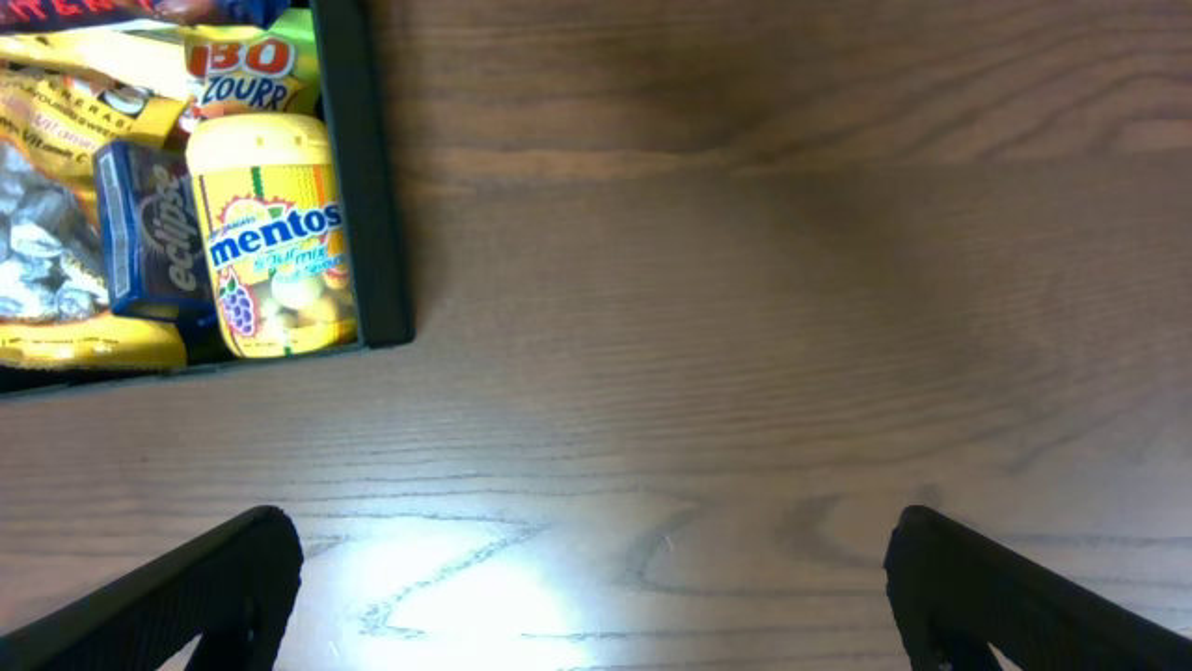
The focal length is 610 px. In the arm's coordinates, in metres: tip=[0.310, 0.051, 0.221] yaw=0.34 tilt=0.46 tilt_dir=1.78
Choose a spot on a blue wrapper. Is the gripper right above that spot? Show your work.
Blue wrapper: at (155, 263)
Where the gripper would land: (564, 410)
Error right in the picture ≈ -0.171 m
Error up in the picture ≈ 0.067 m
Picture right, in the arm's axes = (cos(yaw), sin(yaw)) = (cos(0.34), sin(0.34)) = (0.943, 0.333)
Picture up, in the arm's axes = (-sin(yaw), cos(yaw)) = (-0.333, 0.943)
Move = error right * picture right + error up * picture up = -0.171 * (0.943, 0.333) + 0.067 * (-0.333, 0.943) = (-0.184, 0.006) m
Target = tip + move = (0.310, 0.051) + (-0.184, 0.006) = (0.126, 0.057) m
Length of the move = sqrt((-0.184)^2 + 0.006^2) = 0.184 m
Lined up (within 0.02 m)? 0.184 >= 0.02, so no
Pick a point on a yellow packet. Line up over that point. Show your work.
Yellow packet: at (64, 114)
Where the gripper would land: (564, 410)
Error right in the picture ≈ -0.208 m
Error up in the picture ≈ 0.128 m
Picture right, in the arm's axes = (cos(yaw), sin(yaw)) = (cos(0.34), sin(0.34)) = (0.943, 0.333)
Picture up, in the arm's axes = (-sin(yaw), cos(yaw)) = (-0.333, 0.943)
Move = error right * picture right + error up * picture up = -0.208 * (0.943, 0.333) + 0.128 * (-0.333, 0.943) = (-0.239, 0.051) m
Target = tip + move = (0.310, 0.051) + (-0.239, 0.051) = (0.071, 0.102) m
Length of the move = sqrt((-0.239)^2 + 0.051^2) = 0.244 m
Lined up already (within 0.02 m)? 0.244 >= 0.02, so no
